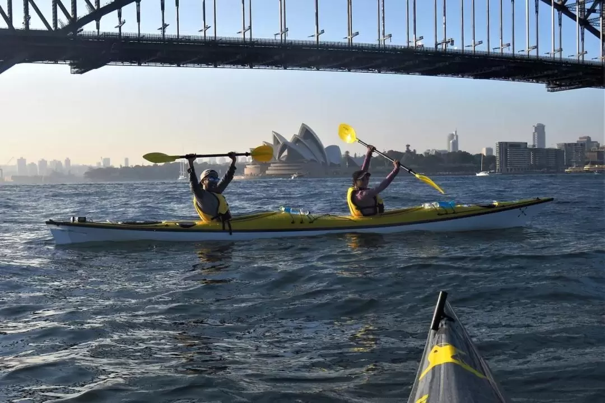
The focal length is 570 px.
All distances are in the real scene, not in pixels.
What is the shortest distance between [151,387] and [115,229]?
5.89 metres

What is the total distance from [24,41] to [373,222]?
29.0 metres

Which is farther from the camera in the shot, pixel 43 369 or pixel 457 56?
pixel 457 56

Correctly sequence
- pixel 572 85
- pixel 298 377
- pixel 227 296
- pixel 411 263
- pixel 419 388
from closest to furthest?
pixel 419 388 < pixel 298 377 < pixel 227 296 < pixel 411 263 < pixel 572 85

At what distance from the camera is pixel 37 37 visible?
31.8 meters

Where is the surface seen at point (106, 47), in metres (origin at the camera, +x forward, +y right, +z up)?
(33.88, -11.59, 9.11)

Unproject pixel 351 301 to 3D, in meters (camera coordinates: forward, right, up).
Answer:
(4.86, 0.42, -0.85)

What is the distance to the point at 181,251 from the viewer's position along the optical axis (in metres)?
8.02

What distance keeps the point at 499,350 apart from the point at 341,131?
8.94m

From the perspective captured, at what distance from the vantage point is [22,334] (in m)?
3.99

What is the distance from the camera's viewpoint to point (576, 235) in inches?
368

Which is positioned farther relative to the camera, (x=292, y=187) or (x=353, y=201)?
(x=292, y=187)

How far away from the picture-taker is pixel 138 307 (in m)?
4.77

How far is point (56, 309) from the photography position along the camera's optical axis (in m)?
4.74

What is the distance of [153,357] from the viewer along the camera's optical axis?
347 cm

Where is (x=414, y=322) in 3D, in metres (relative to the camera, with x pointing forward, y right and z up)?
(4.16, 0.82, -0.88)

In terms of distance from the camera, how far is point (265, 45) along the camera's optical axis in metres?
36.8

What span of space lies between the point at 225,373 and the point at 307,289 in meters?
2.24

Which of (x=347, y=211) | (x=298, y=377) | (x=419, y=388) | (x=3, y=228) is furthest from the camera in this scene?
(x=347, y=211)

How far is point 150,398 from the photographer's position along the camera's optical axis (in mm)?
2879

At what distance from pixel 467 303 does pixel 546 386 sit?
1784 millimetres

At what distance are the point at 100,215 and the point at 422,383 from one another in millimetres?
15458
